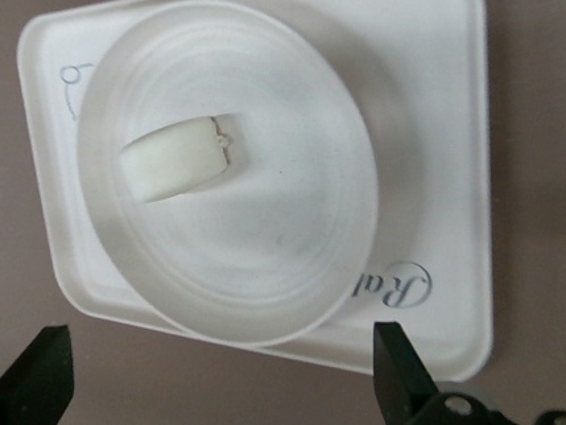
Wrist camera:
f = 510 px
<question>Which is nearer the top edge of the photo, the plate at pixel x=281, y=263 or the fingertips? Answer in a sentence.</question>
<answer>The plate at pixel x=281, y=263 is closer to the top edge than the fingertips.</answer>
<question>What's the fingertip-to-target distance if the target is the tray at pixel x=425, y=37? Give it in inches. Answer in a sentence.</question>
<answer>From the end effector fingertips to the tray at pixel x=425, y=37 it is 6.3 inches.</answer>
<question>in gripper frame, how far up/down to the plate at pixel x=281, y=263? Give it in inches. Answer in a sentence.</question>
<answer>The TCP, moving up or down in the tool frame to center on the plate at pixel x=281, y=263, needs to go 1.0 inches down.</answer>
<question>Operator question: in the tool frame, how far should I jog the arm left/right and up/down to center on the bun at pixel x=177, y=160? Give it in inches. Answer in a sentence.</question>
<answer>The sideways and vertical offset from the gripper's axis to the bun at pixel x=177, y=160 is 1.3 inches left and 1.4 inches up.</answer>
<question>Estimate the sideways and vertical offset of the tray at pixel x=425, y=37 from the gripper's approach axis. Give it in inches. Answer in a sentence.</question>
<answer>To line the gripper up with the tray at pixel x=425, y=37 in its own frame, it should move 3.6 inches right and 4.0 inches up.</answer>
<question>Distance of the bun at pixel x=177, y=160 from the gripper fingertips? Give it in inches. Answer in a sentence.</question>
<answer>The gap from the gripper tips to the bun at pixel x=177, y=160 is around 5.6 inches.</answer>
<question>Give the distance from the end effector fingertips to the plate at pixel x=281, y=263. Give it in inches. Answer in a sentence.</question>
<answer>The plate at pixel x=281, y=263 lies roughly 5.5 inches from the fingertips.</answer>
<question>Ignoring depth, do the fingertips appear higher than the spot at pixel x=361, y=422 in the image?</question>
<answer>Yes.</answer>
